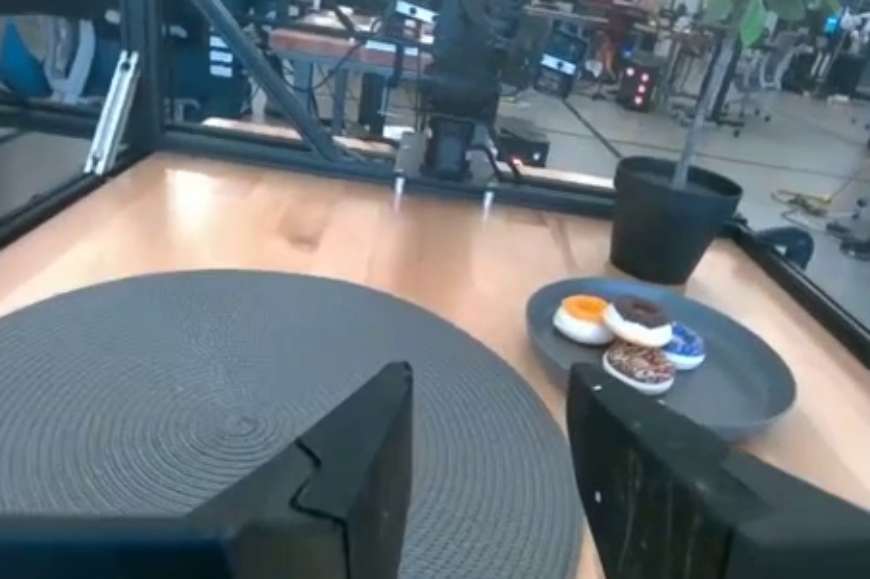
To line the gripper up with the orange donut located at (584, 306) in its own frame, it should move 11.1 cm right and 11.9 cm down.
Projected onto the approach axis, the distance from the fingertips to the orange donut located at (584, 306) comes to 35.6 cm.
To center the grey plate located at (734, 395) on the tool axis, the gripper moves 20.6 cm right and 16.1 cm down.
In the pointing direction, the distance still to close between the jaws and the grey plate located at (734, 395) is 29.2 cm.
